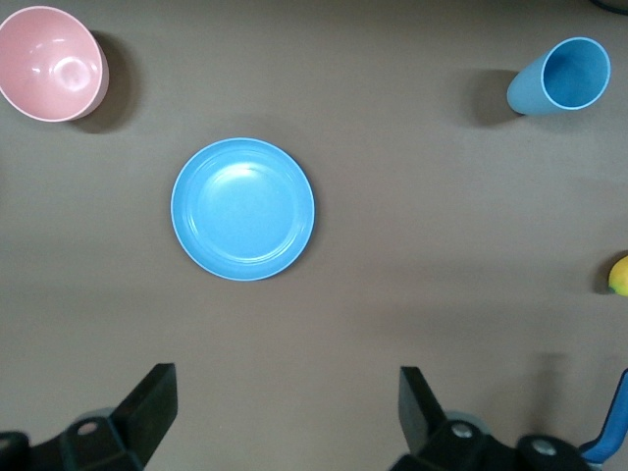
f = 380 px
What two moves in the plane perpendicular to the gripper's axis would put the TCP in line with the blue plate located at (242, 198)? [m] left: 0.090 / up: 0.070
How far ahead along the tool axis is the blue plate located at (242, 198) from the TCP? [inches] 15.2
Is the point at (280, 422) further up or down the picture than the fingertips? down
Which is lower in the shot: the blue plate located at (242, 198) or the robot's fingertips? the robot's fingertips
